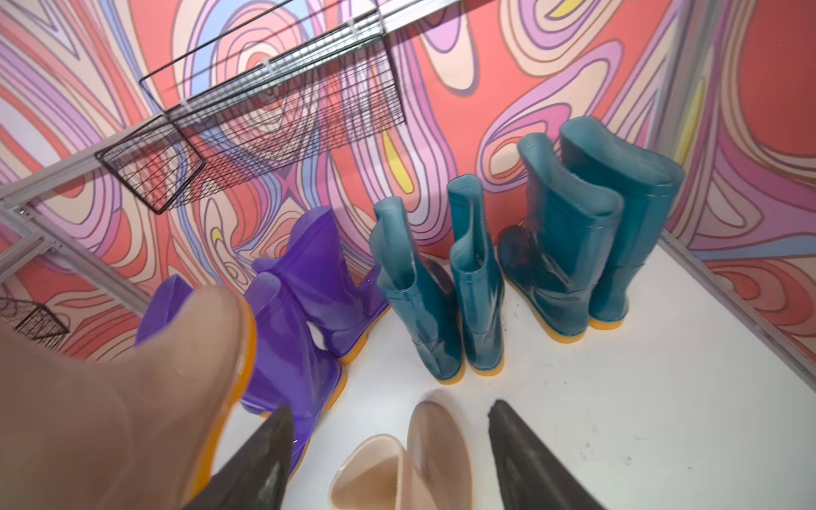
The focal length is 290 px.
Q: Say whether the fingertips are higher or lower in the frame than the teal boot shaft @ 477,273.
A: In the frame, the fingertips appear lower than the teal boot shaft @ 477,273.
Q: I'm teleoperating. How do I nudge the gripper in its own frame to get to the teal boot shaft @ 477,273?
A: Move the gripper 3.1 in to the right, 2.1 in down and 7.1 in forward.
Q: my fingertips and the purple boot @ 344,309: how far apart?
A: The gap is 16.8 in.
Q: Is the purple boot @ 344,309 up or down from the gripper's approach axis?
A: In the end effector's frame, pointing straight at the purple boot @ 344,309 requires the gripper to move down.
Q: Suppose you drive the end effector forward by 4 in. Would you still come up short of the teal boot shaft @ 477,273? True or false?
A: True
